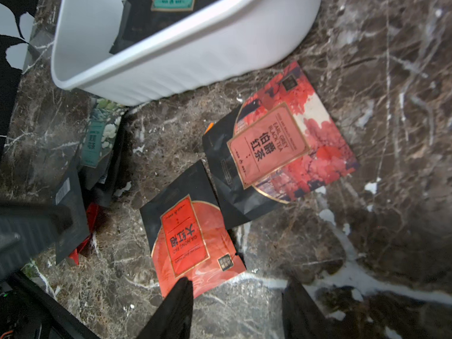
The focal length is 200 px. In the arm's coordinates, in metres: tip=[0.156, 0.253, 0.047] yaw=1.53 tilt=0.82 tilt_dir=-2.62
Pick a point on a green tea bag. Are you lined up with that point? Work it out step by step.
Green tea bag: pixel (101, 132)
Where the gripper would land, going straight down: (265, 266)
Gap right in the picture: about -0.179 m
Gap up in the picture: about 0.112 m
Picture right, in the arm's axes = (cos(yaw), sin(yaw)) = (cos(1.53), sin(1.53)) = (0.041, 0.999)
Picture up, in the arm's axes = (-sin(yaw), cos(yaw)) = (-0.999, 0.041)
Move = gap right * picture right + gap up * picture up = -0.179 * (0.041, 0.999) + 0.112 * (-0.999, 0.041) = (-0.119, -0.174) m
New position = tip + move = (0.156, 0.253) + (-0.119, -0.174) = (0.037, 0.079) m
Distance to move = sqrt((-0.119)^2 + (-0.174)^2) = 0.211 m
Lined up (within 0.02 m)? 0.211 >= 0.02, so no
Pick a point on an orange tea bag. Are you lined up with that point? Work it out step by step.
Orange tea bag: pixel (196, 240)
Where the gripper would land, going straight down: (265, 266)
Gap right in the picture: about -0.055 m
Gap up in the picture: about 0.012 m
Picture right, in the arm's axes = (cos(yaw), sin(yaw)) = (cos(1.53), sin(1.53)) = (0.041, 0.999)
Picture up, in the arm's axes = (-sin(yaw), cos(yaw)) = (-0.999, 0.041)
Move = gap right * picture right + gap up * picture up = -0.055 * (0.041, 0.999) + 0.012 * (-0.999, 0.041) = (-0.014, -0.054) m
New position = tip + move = (0.156, 0.253) + (-0.014, -0.054) = (0.142, 0.199) m
Distance to move = sqrt((-0.014)^2 + (-0.054)^2) = 0.056 m
Lined up (within 0.02 m)? 0.056 >= 0.02, so no
